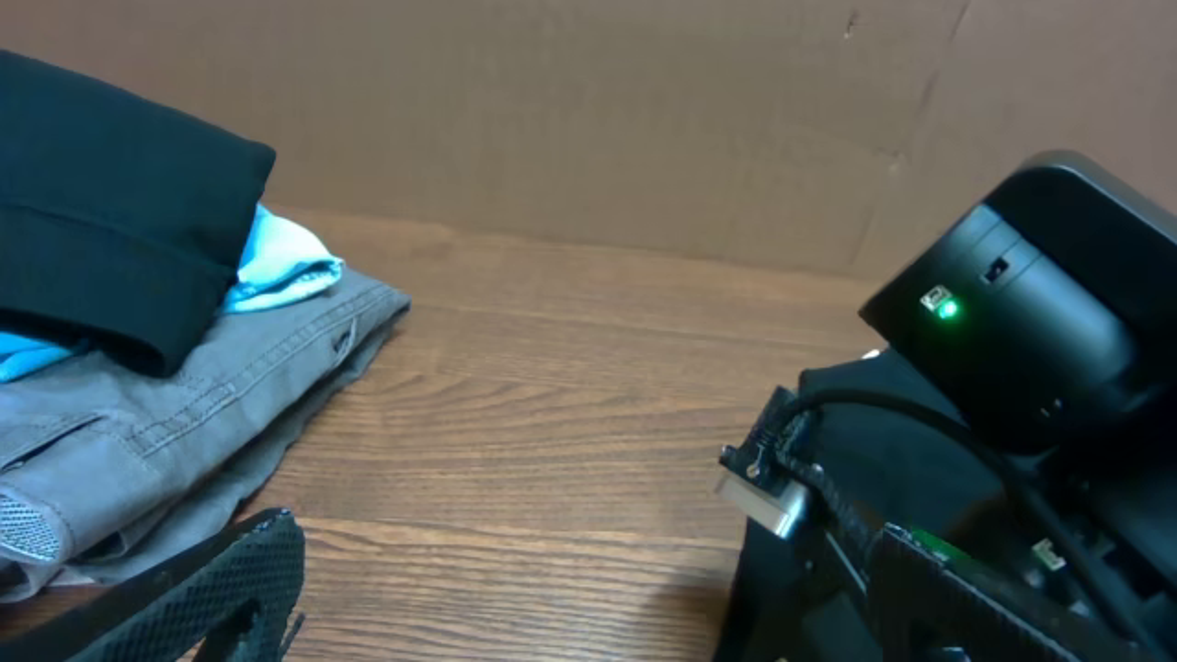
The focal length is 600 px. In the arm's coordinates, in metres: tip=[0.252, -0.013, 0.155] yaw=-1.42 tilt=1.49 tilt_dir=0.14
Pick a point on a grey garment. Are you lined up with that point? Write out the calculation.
Grey garment: pixel (116, 438)
Where the gripper would land if lowered straight down: below the image
Error right in the image ≈ -0.157 m
Error up in the image ≈ 0.098 m
Image right, in the arm's axes = (cos(yaw), sin(yaw)) = (cos(-1.42), sin(-1.42)) = (0.150, -0.989)
Image up, in the arm's axes = (-sin(yaw), cos(yaw)) = (0.989, 0.150)
Move = error right * image right + error up * image up = -0.157 * (0.150, -0.989) + 0.098 * (0.989, 0.150) = (0.073, 0.170) m
New position = tip + move = (0.252, -0.013) + (0.073, 0.170) = (0.325, 0.157) m
Distance to move = sqrt(0.073^2 + 0.170^2) = 0.185 m
Lined up (within 0.02 m)? 0.185 >= 0.02, so no
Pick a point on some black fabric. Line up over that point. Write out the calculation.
Black fabric: pixel (133, 182)
Where the gripper would land if lowered straight down: below the image
Error right in the image ≈ -0.215 m
Error up in the image ≈ 0.214 m
Image right, in the arm's axes = (cos(yaw), sin(yaw)) = (cos(-1.42), sin(-1.42)) = (0.150, -0.989)
Image up, in the arm's axes = (-sin(yaw), cos(yaw)) = (0.989, 0.150)
Move = error right * image right + error up * image up = -0.215 * (0.150, -0.989) + 0.214 * (0.989, 0.150) = (0.179, 0.245) m
New position = tip + move = (0.252, -0.013) + (0.179, 0.245) = (0.431, 0.232) m
Distance to move = sqrt(0.179^2 + 0.245^2) = 0.303 m
Lined up already (within 0.02 m)? 0.303 >= 0.02, so no
